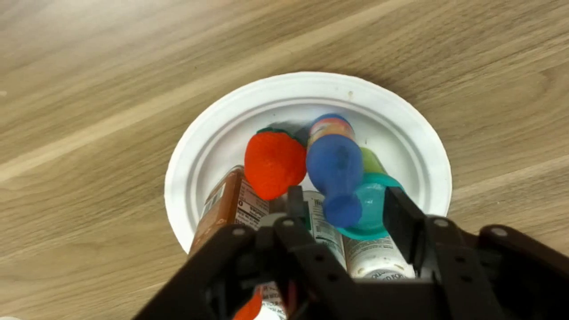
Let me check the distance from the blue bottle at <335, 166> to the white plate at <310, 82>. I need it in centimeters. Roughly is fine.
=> Roughly 7 centimeters.
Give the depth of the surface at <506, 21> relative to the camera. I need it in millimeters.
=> 205 millimeters from the camera.
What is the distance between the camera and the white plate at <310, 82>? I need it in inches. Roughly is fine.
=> I'd say 8 inches.
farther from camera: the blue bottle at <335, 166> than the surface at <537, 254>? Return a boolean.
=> true
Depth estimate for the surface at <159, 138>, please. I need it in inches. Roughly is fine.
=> Looks like 10 inches.
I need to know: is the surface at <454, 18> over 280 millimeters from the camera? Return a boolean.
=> false
